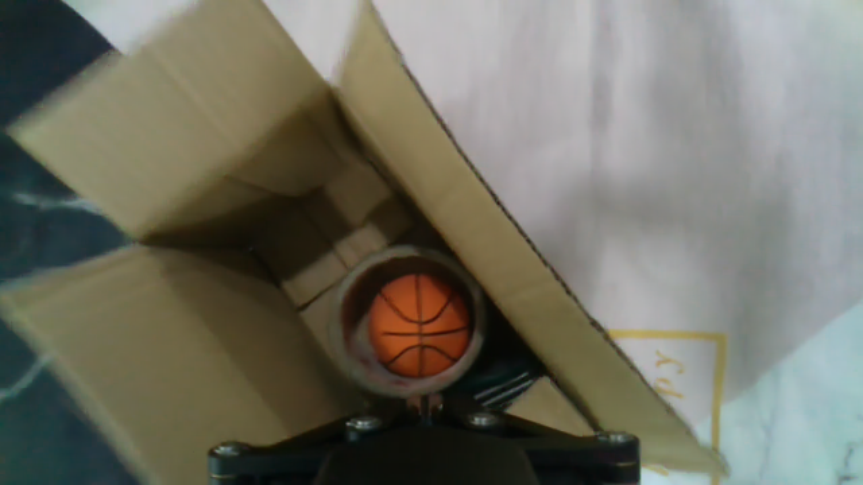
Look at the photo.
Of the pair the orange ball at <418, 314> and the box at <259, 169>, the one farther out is the orange ball.
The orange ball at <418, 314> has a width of 5 cm.
